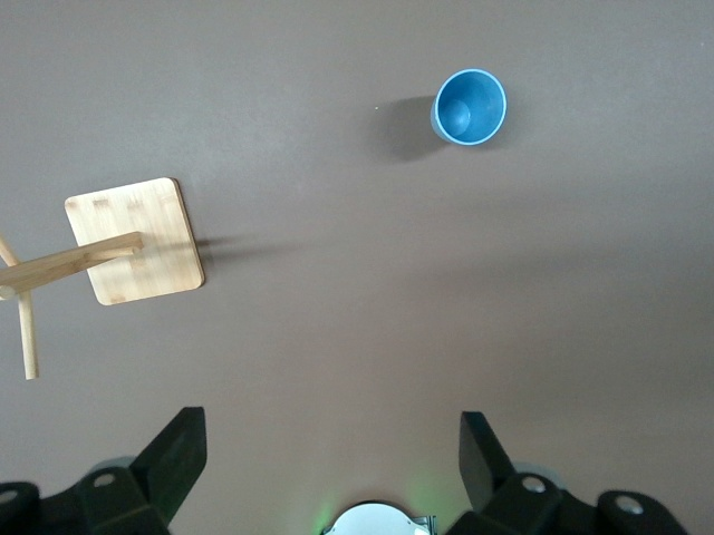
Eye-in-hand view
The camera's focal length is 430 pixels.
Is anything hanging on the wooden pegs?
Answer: No, nothing that can be seen.
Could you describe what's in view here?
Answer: A plain grey surface is seen from above, with a blue cup toward the upper right and a wooden stand with a square base and pegs at the left. Black gripper parts reach in at the bottom corners, and a rounded white object with a green glow around it sits between them at the bottom edge.
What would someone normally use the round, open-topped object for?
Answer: Holding a drink.
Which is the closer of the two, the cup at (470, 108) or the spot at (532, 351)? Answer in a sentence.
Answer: I'd say the cup at (470, 108).
